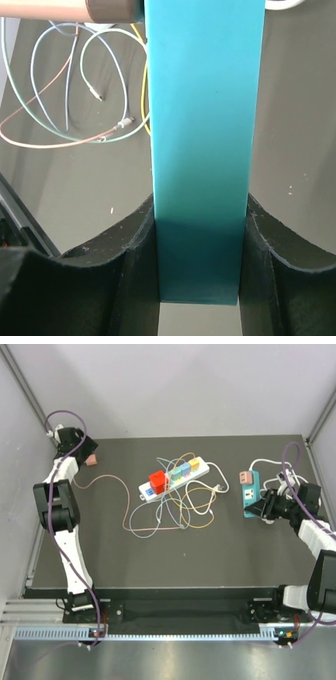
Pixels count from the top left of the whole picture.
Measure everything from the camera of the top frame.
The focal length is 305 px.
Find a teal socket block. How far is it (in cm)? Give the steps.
Location: (205, 112)
Edge pixels: (152, 134), (252, 134)
Size in the image = 252 − 152 = 100 px
Physical size ≈ 2.9 cm
Distance from the camera = focal length × physical size / size in the image = 305 × 2.9 / 100 = 8.8 cm
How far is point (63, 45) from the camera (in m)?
0.531
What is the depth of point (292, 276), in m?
0.049
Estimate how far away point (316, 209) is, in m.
0.225
